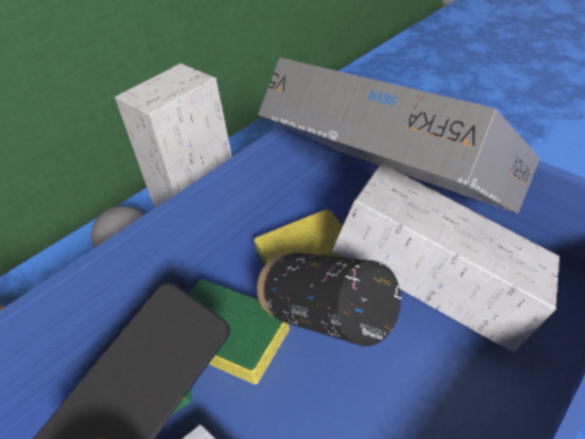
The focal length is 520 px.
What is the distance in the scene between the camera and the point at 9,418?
1.614 feet

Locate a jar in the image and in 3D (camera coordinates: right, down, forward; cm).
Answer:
(332, 296), at (3.1, 5.9, 40.0)

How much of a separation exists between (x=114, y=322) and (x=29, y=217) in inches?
20.82

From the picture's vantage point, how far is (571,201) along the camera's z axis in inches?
20.20

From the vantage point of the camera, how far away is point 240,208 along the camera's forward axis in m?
0.605

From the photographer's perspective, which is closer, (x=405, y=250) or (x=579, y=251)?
(x=405, y=250)

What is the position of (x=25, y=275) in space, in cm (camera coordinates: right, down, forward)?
(-31.3, 6.4, 63.6)

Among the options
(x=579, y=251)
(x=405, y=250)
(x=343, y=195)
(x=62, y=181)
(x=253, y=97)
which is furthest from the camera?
(x=253, y=97)

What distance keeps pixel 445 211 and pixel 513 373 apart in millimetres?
166

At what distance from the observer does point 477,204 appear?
60.5 centimetres

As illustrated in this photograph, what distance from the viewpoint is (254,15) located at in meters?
1.115

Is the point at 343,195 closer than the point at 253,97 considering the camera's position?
Yes

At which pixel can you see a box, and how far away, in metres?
(452, 257), 0.460 metres

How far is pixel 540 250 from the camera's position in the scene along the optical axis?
0.494m

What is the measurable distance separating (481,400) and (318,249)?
22.5cm

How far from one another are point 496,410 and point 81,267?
39.2 centimetres

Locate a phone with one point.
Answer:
(137, 377)

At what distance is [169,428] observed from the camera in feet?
1.588

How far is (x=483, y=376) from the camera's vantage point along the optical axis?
1.599ft

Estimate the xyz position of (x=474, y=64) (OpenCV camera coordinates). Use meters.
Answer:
(0.334, -0.285, 0.911)
